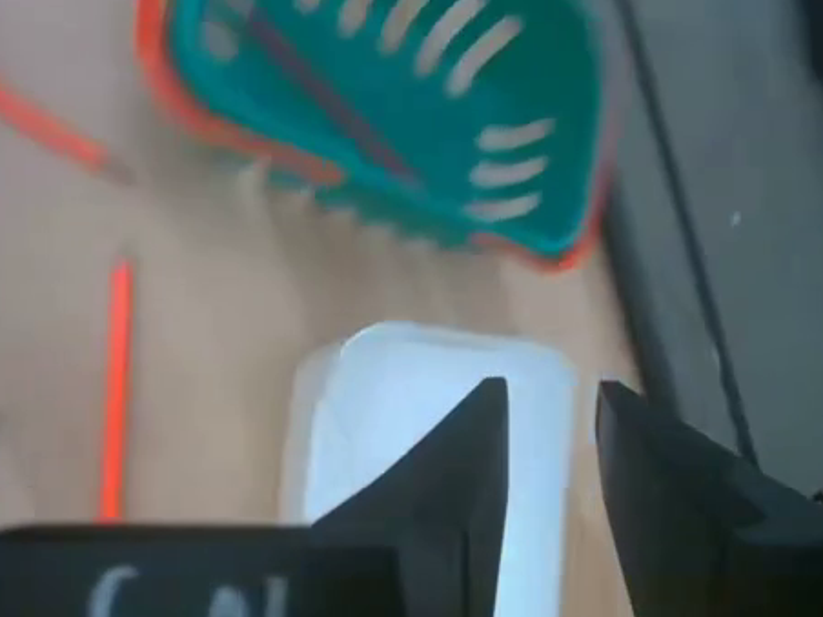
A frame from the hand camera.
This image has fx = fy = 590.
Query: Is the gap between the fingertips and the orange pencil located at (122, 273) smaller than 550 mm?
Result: yes
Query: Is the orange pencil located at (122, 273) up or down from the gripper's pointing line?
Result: down
